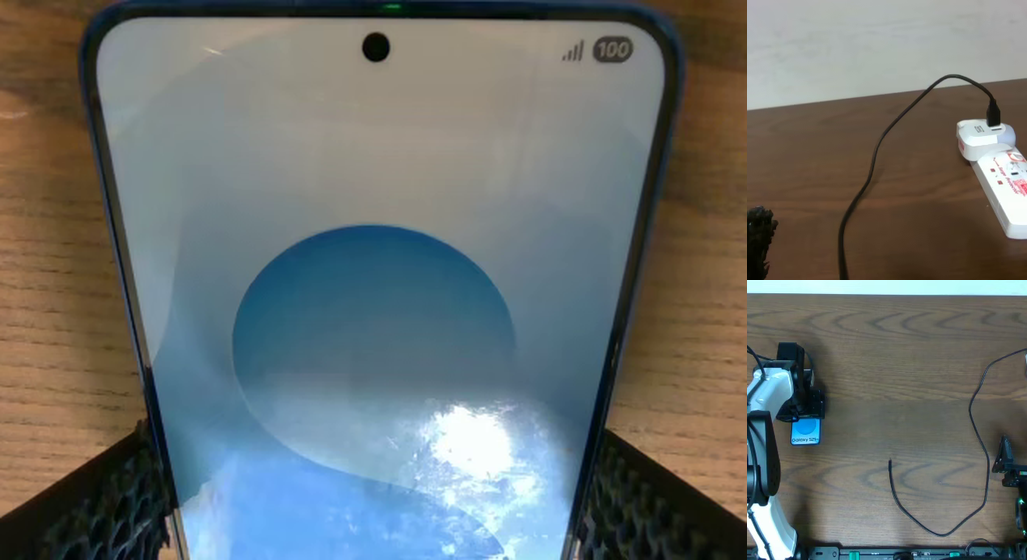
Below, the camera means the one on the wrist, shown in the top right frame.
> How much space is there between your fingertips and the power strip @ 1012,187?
Around 24 centimeters.
